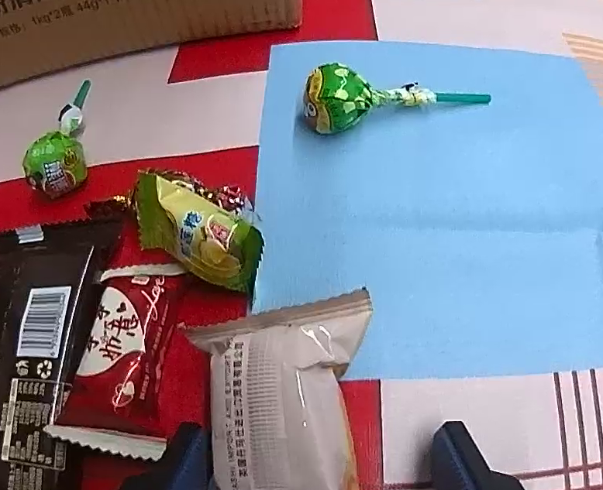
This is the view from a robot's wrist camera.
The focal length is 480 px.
From the lens, the spot at <277, 293> is about 0.144 metres away.
From the lens, the spot at <174, 456> is about 0.094 metres away.
From the lens, the spot at <40, 484> is about 0.105 metres away.
From the lens, the spot at <511, 345> is about 0.128 metres away.
From the lens, the spot at <387, 195> is about 0.160 metres away.
From the lens, the spot at <495, 360> is about 0.127 metres away.
The camera sees the spot at <17, 380> at a depth of 0.121 metres.
